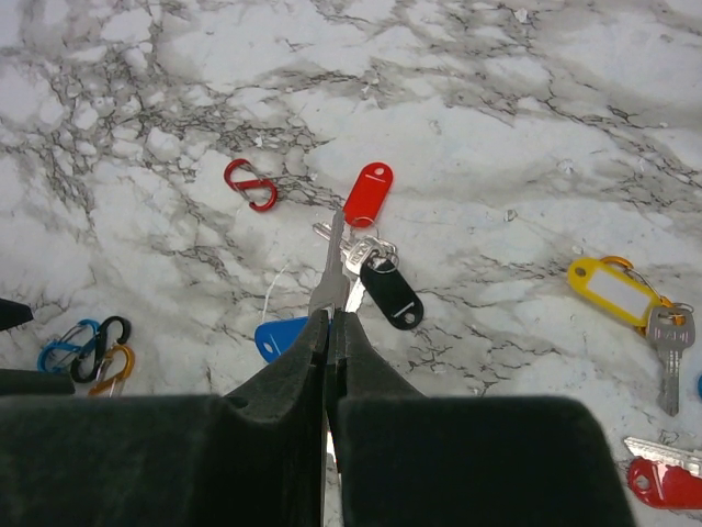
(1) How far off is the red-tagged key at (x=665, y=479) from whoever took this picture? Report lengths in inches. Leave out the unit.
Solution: 7.9
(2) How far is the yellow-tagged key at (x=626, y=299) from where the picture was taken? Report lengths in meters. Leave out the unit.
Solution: 0.220
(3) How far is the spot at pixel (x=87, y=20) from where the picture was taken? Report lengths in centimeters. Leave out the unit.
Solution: 41.0
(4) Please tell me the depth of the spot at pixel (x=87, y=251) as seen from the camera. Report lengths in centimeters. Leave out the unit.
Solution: 32.5
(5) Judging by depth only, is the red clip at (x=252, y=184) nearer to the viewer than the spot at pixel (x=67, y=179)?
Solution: yes
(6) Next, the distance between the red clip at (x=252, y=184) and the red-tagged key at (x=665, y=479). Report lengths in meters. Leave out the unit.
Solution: 0.285
